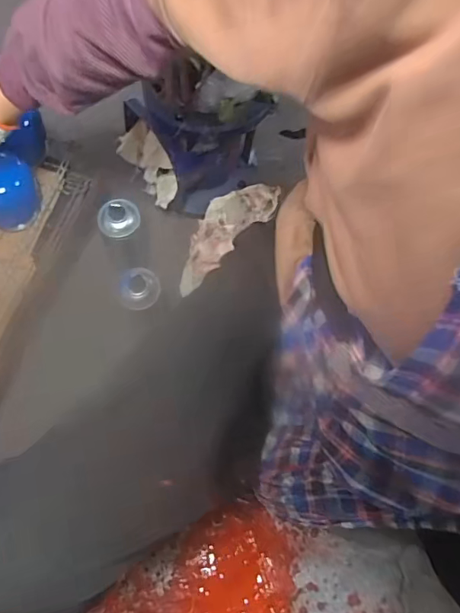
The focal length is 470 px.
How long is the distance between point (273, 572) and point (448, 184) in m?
0.61

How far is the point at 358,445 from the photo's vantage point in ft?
1.28

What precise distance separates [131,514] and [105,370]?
50.3 cm

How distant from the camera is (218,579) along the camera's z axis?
62.9 centimetres

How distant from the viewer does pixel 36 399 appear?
68.4 centimetres

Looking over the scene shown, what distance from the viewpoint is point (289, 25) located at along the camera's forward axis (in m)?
0.22

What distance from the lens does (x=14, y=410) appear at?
0.68m

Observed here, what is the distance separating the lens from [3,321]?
0.65 metres

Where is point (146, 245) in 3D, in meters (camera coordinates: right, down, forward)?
(-0.161, -0.099, 0.818)

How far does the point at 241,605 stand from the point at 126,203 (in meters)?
0.59

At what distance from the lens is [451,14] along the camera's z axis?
0.575 ft

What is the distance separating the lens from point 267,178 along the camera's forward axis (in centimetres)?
90.2

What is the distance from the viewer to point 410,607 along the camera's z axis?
0.67m

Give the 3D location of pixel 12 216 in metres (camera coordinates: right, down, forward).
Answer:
(-0.319, -0.123, 0.632)

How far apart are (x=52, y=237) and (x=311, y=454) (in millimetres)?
493

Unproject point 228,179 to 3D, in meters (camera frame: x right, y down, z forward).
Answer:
(-0.022, -0.215, 0.864)

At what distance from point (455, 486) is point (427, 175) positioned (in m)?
0.26
